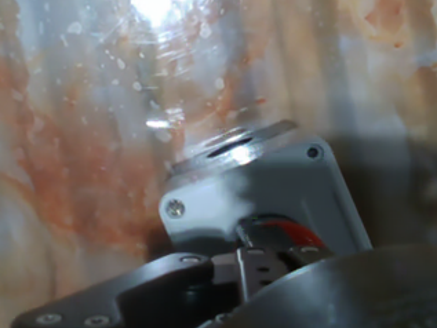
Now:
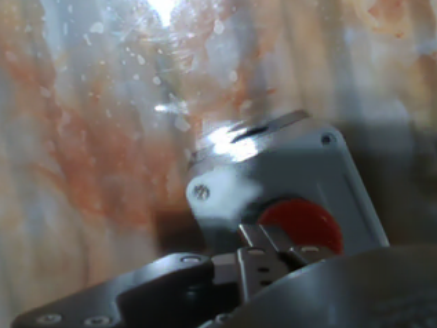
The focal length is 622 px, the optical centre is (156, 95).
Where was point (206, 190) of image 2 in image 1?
[180, 206]
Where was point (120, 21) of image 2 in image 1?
[100, 21]
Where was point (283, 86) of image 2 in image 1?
[272, 95]
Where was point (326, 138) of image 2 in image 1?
[313, 150]
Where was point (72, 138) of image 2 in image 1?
[44, 146]
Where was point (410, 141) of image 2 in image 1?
[406, 158]
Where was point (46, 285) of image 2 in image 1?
[10, 307]
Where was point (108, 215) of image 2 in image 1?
[80, 231]
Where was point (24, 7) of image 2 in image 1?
out of view
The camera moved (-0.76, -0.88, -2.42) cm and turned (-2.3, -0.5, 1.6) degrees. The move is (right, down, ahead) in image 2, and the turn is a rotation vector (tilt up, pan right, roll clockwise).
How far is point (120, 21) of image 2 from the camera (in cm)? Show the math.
Match in image 1: (100, 21)
Lens distortion: small
Corrected for the turn = (100, 21) rotated by (2.3, 0.5, -1.6) degrees = (103, -3)
Parallax in y = -3 - 21 = -24 px
Pixels from centre = -3 - 95 = -98 px
Depth = (focal length * move down - pixels from centre * move ahead) / parallax = (622 * (-0.88) - (-98) * (-2.42)) / (-24) = (-547.36 - 237.16) / (-24) = -784.52 / (-24) = 32.7 cm
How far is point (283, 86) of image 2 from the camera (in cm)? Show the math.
Match in image 1: (272, 95)
Lens distortion: small
Corrected for the turn = (272, 95) rotated by (2.3, 0.5, -1.6) degrees = (277, 67)
Parallax in y = 67 - 86 = -19 px
Pixels from centre = 67 - 95 = -28 px
Depth = (focal length * move down - pixels from centre * move ahead) / parallax = (622 * (-0.88) - (-28) * (-2.42)) / (-19) = (-547.36 - 67.76) / (-19) = -615.12 / (-19) = 32.4 cm
